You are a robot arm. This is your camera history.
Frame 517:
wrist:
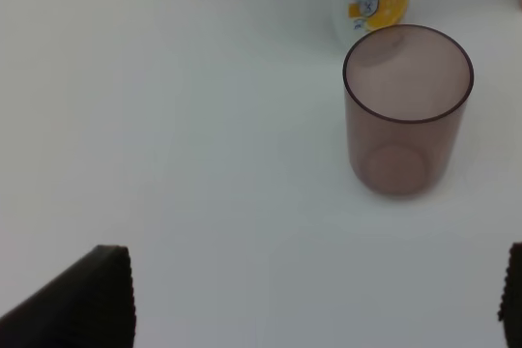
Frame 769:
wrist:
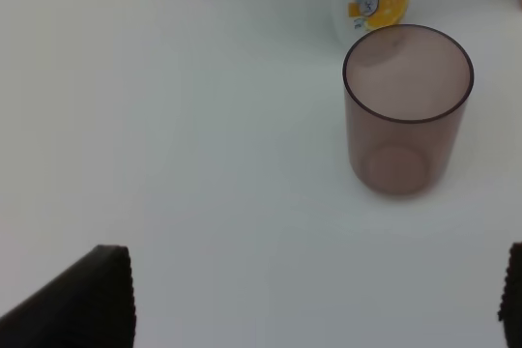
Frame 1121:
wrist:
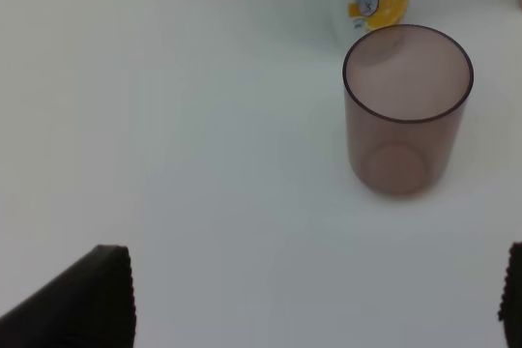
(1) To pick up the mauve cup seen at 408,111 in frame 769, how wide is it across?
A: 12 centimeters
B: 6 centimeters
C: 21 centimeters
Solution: B: 6 centimeters
